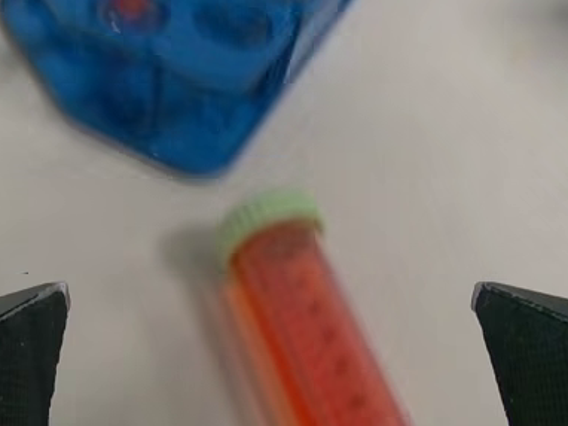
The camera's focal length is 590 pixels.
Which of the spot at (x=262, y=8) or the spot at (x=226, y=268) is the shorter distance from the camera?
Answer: The spot at (x=226, y=268).
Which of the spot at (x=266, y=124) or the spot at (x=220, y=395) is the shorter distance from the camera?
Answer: The spot at (x=220, y=395).
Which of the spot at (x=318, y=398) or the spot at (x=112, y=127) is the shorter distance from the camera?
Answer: The spot at (x=318, y=398).
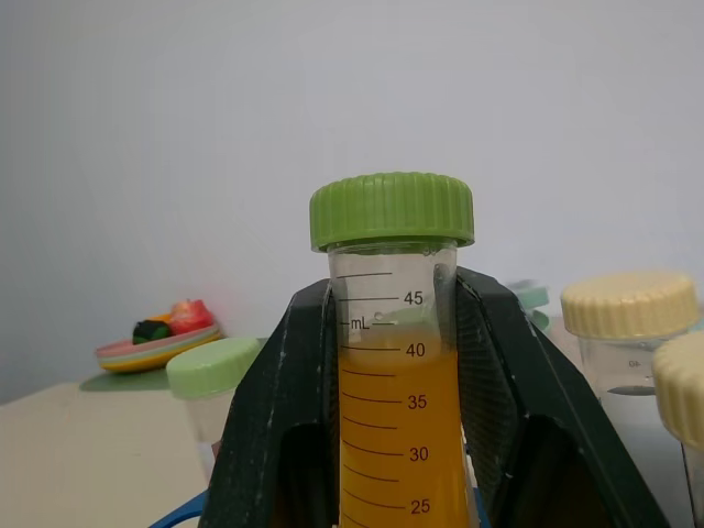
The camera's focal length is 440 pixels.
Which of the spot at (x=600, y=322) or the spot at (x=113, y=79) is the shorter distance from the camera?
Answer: The spot at (x=600, y=322).
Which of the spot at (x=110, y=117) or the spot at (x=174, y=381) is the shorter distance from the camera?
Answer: The spot at (x=174, y=381).
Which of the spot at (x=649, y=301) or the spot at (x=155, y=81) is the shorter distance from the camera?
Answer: The spot at (x=649, y=301).
